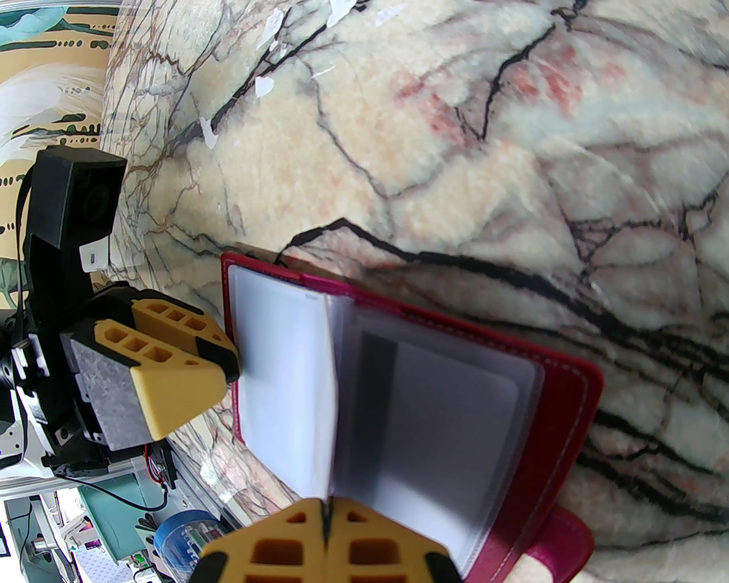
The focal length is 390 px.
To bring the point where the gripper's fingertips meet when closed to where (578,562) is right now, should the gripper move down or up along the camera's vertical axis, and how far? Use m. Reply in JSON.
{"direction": "down", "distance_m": 0.019}

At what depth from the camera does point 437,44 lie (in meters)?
0.084

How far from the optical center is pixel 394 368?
0.335ft

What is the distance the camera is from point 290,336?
0.453 ft

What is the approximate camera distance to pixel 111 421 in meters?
0.142

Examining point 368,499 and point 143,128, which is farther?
point 143,128

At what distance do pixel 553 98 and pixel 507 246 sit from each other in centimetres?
3.8

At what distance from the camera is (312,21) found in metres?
0.117

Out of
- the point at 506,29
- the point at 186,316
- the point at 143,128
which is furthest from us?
the point at 143,128

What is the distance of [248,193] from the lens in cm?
16.3

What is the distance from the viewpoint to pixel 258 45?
14.5cm

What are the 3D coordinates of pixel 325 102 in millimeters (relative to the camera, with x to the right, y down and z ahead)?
(-1, -66, 119)

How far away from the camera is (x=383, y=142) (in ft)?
0.342

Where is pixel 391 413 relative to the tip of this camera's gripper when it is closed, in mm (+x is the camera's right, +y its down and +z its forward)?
(16, -15, 15)

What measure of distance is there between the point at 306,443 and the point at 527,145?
0.414 feet

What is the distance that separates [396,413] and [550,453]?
4.6 cm

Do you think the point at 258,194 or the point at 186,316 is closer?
the point at 258,194

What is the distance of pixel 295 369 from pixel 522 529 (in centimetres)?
9.6

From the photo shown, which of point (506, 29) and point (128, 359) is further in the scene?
point (128, 359)

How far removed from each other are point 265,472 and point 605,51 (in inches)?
8.91

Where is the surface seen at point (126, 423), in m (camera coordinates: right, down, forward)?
(-0.088, 0.056, 0.141)

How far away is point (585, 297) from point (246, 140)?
0.147m

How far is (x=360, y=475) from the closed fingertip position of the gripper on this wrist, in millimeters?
32

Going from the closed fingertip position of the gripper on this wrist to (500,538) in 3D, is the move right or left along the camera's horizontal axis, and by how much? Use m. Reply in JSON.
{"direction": "right", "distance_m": 0.045}

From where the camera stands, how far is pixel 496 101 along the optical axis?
7.6 cm

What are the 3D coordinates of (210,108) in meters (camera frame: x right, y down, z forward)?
(-0.065, -0.102, 0.184)

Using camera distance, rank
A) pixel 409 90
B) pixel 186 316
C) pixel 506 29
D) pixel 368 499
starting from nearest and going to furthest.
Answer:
pixel 506 29 < pixel 409 90 < pixel 368 499 < pixel 186 316
